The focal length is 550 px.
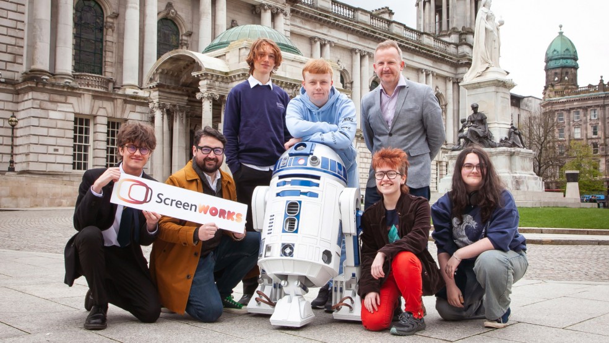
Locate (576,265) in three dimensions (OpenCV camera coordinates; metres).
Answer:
(4.73, 1.64, 9.62)

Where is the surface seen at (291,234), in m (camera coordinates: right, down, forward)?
(-0.11, 0.53, 4.66)

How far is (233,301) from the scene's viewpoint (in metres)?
5.75

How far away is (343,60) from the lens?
51281 millimetres

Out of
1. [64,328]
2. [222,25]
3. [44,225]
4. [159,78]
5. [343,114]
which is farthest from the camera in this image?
[222,25]

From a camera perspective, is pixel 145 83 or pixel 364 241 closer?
pixel 364 241

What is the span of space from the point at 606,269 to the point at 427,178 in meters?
5.51

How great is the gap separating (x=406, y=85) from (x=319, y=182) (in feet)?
5.35

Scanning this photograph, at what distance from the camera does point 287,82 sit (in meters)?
22.7

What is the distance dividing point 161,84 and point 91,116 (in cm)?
697

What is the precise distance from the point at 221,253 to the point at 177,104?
21.0 metres

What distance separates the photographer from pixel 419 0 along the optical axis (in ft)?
243

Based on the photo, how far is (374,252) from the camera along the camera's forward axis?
16.5ft

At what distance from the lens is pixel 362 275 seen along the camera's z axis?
4883 millimetres

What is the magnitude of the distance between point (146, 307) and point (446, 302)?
2.68 metres

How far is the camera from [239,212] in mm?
5012

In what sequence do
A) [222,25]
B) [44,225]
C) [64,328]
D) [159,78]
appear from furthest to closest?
[222,25], [159,78], [44,225], [64,328]

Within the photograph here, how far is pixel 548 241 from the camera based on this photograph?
12766mm

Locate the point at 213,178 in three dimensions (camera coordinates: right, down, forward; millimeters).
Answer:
(-911, 72, 5566)

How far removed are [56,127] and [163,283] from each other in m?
25.6

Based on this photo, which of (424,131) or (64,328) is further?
(424,131)

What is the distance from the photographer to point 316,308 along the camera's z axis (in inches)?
226
